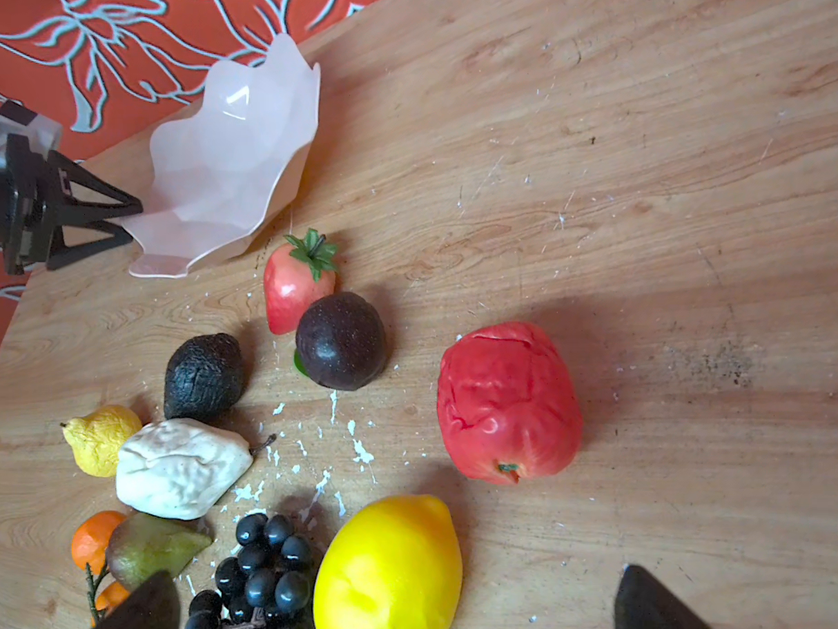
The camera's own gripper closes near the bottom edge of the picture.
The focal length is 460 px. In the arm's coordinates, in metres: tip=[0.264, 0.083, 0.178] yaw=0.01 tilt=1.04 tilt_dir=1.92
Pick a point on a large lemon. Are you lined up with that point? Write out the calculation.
Large lemon: pixel (388, 576)
Where the gripper would land if it went straight down: (574, 595)
Offset right in the picture ~ -0.070 m
Offset up in the picture ~ 0.007 m
Picture right, in the arm's axes = (cos(yaw), sin(yaw)) = (cos(0.01), sin(0.01)) = (1.000, 0.010)
Picture up, in the arm's axes = (-sin(yaw), cos(yaw)) = (-0.010, 1.000)
Move = offset right * picture right + offset up * picture up = -0.070 * (1.000, 0.010) + 0.007 * (-0.010, 1.000) = (-0.070, 0.006) m
Target = tip + move = (0.264, 0.083) + (-0.070, 0.006) = (0.194, 0.089) m
Distance to move = sqrt((-0.070)**2 + 0.006**2) = 0.070 m
Lined up (within 0.02 m)? 0.070 >= 0.02, so no
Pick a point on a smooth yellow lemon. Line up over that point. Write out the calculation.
Smooth yellow lemon: pixel (99, 432)
Where the gripper would land if it went straight down: (574, 595)
Offset right in the picture ~ -0.368 m
Offset up in the picture ~ 0.112 m
Picture right, in the arm's axes = (cos(yaw), sin(yaw)) = (cos(0.01), sin(0.01)) = (1.000, 0.010)
Picture up, in the arm's axes = (-sin(yaw), cos(yaw)) = (-0.010, 1.000)
Move = offset right * picture right + offset up * picture up = -0.368 * (1.000, 0.010) + 0.112 * (-0.010, 1.000) = (-0.369, 0.108) m
Target = tip + move = (0.264, 0.083) + (-0.369, 0.108) = (-0.105, 0.191) m
Distance to move = sqrt((-0.369)**2 + 0.108**2) = 0.384 m
Lined up already (within 0.02 m)? 0.384 >= 0.02, so no
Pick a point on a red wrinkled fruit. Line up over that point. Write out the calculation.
Red wrinkled fruit: pixel (508, 406)
Where the gripper would land if it went straight down: (574, 595)
Offset right in the picture ~ -0.003 m
Offset up in the picture ~ 0.069 m
Picture right, in the arm's axes = (cos(yaw), sin(yaw)) = (cos(0.01), sin(0.01)) = (1.000, 0.010)
Picture up, in the arm's axes = (-sin(yaw), cos(yaw)) = (-0.010, 1.000)
Move = offset right * picture right + offset up * picture up = -0.003 * (1.000, 0.010) + 0.069 * (-0.010, 1.000) = (-0.004, 0.069) m
Target = tip + move = (0.264, 0.083) + (-0.004, 0.069) = (0.260, 0.152) m
Distance to move = sqrt((-0.004)**2 + 0.069**2) = 0.069 m
Lined up already (within 0.02 m)? 0.069 >= 0.02, so no
